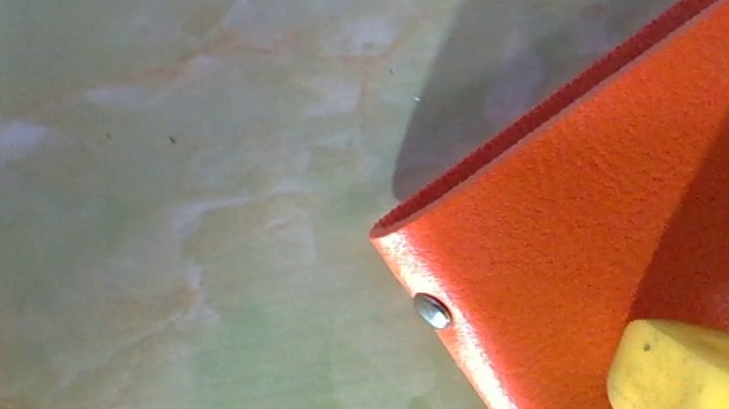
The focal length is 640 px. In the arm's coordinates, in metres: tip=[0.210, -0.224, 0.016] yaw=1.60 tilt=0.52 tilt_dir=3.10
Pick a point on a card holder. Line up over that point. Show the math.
Card holder: at (621, 241)
Spot straight below the gripper: (303, 297)
Offset right in the image ≈ 0.043 m
Offset up in the image ≈ 0.013 m
Image right, in the arm's axes = (cos(yaw), sin(yaw)) = (cos(1.60), sin(1.60)) = (-0.029, 1.000)
Image up, in the arm's axes = (-sin(yaw), cos(yaw)) = (-1.000, -0.029)
Move = offset right · image right + offset up · image up = 0.043 · (-0.029, 1.000) + 0.013 · (-1.000, -0.029) = (-0.014, 0.043) m
New position = tip + move = (0.210, -0.224) + (-0.014, 0.043) = (0.196, -0.181) m
Distance to move = √((-0.014)² + 0.043²) = 0.045 m
Lined up before moving (within 0.02 m)? 0.045 ≥ 0.02, so no
